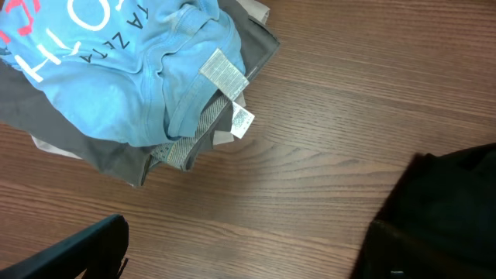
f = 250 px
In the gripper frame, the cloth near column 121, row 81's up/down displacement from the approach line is 1.6 cm up.
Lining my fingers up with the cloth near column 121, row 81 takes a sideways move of 12.3 cm left.
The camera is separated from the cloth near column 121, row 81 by 24.2 cm.
